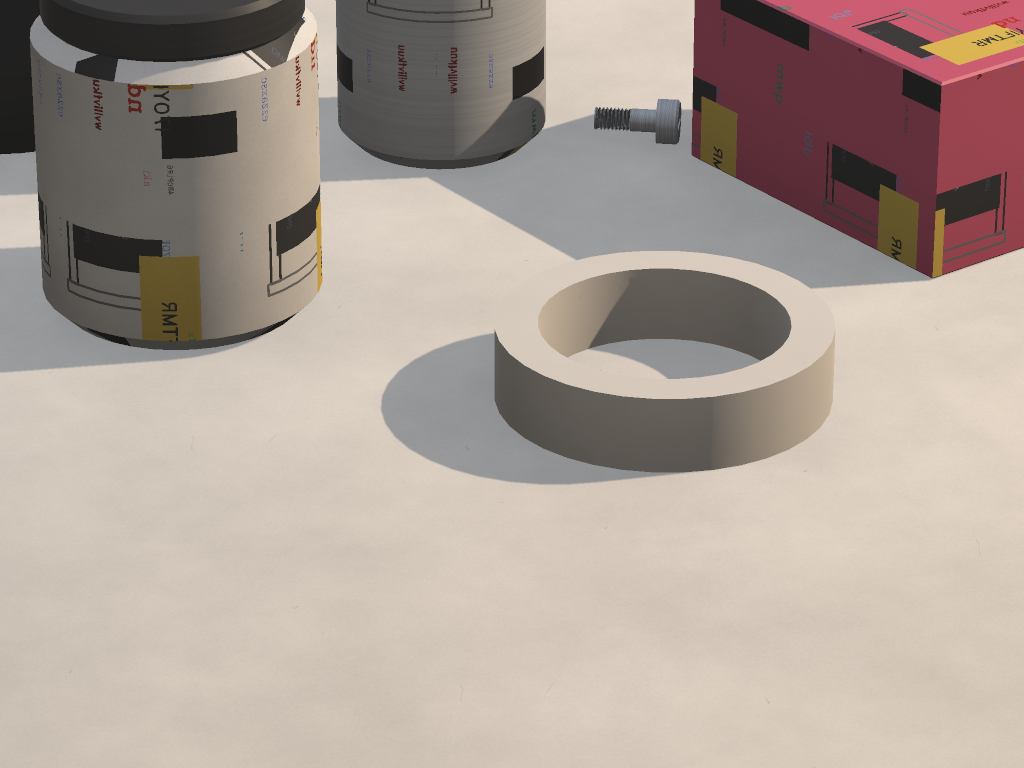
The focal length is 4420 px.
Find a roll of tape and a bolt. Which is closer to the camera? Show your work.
Roll of tape: at (664, 408), depth ≈ 128.0 cm
Bolt: at (644, 120), depth ≈ 149.9 cm
Depths: 128.0 < 149.9
Closer to the camera: roll of tape
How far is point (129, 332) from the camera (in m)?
1.355
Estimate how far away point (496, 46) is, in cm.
146.4
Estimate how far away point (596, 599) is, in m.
1.222
